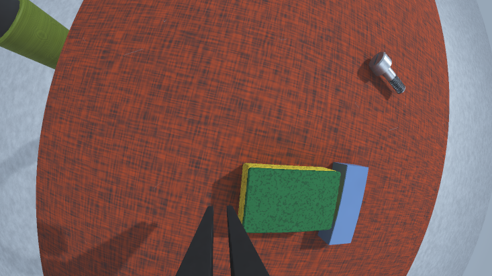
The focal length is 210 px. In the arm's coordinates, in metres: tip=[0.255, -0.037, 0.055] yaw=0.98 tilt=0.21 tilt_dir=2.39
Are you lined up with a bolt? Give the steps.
Bolt: at (383, 67)
Where the gripper would land: (216, 182)
Offset right in the image: about 0.197 m
Offset up in the image: about 0.124 m
Image right, in the arm's axes = (cos(yaw), sin(yaw)) = (cos(0.98), sin(0.98)) = (0.557, 0.830)
Image up, in the arm's axes = (-sin(yaw), cos(yaw)) = (-0.830, 0.557)
Move = offset right * image right + offset up * image up = 0.197 * (0.557, 0.830) + 0.124 * (-0.830, 0.557) = (0.007, 0.233) m
New position = tip + move = (0.255, -0.037) + (0.007, 0.233) = (0.262, 0.196) m
Distance to move = sqrt(0.007^2 + 0.233^2) = 0.233 m
Lined up (within 0.02 m)? 0.233 >= 0.02, so no
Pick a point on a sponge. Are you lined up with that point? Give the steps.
Sponge: at (287, 198)
Where the gripper would land: (216, 182)
Offset right in the image: about 0.061 m
Offset up in the image: about -0.010 m
Image right, in the arm's axes = (cos(yaw), sin(yaw)) = (cos(0.98), sin(0.98)) = (0.557, 0.830)
Image up, in the arm's axes = (-sin(yaw), cos(yaw)) = (-0.830, 0.557)
Move = offset right * image right + offset up * image up = 0.061 * (0.557, 0.830) + (-0.010) * (-0.830, 0.557) = (0.042, 0.045) m
New position = tip + move = (0.255, -0.037) + (0.042, 0.045) = (0.297, 0.008) m
Distance to move = sqrt(0.042^2 + 0.045^2) = 0.062 m
Lined up (within 0.02 m)? 0.062 >= 0.02, so no
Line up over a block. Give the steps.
Block: at (346, 203)
Where the gripper would land: (216, 182)
Offset right in the image: about 0.132 m
Offset up in the image: about -0.026 m
Image right, in the arm's axes = (cos(yaw), sin(yaw)) = (cos(0.98), sin(0.98)) = (0.557, 0.830)
Image up, in the arm's axes = (-sin(yaw), cos(yaw)) = (-0.830, 0.557)
Move = offset right * image right + offset up * image up = 0.132 * (0.557, 0.830) + (-0.026) * (-0.830, 0.557) = (0.095, 0.095) m
New position = tip + move = (0.255, -0.037) + (0.095, 0.095) = (0.350, 0.058) m
Distance to move = sqrt(0.095^2 + 0.095^2) = 0.134 m
Lined up before the move (within 0.02 m)? 0.134 >= 0.02, so no
